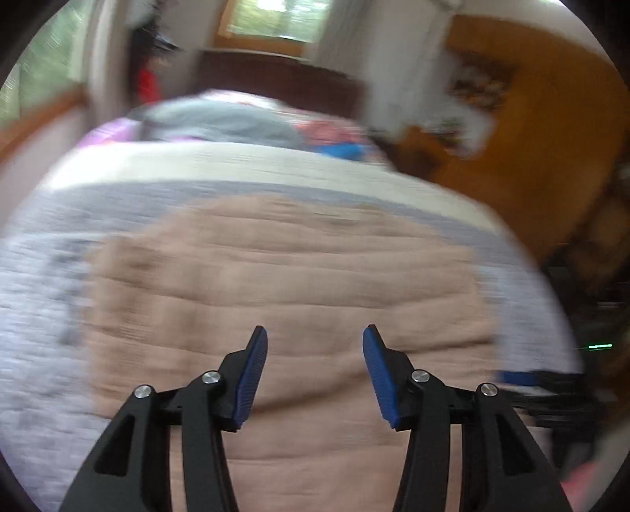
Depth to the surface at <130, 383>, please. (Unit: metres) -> From where the picture was taken, the surface at <130, 383> is about 0.141 m away.
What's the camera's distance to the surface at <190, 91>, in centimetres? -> Along the camera's viewing axis, the surface at <190, 91> is 164.3 cm out.
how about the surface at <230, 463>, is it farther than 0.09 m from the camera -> yes
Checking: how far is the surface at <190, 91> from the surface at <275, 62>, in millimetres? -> The distance separating the surface at <190, 91> and the surface at <275, 62> is roughly 872 mm.
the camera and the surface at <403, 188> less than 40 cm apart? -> no
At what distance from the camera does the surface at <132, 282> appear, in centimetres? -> Seen from the camera, the surface at <132, 282> lies at a depth of 19.0 cm.
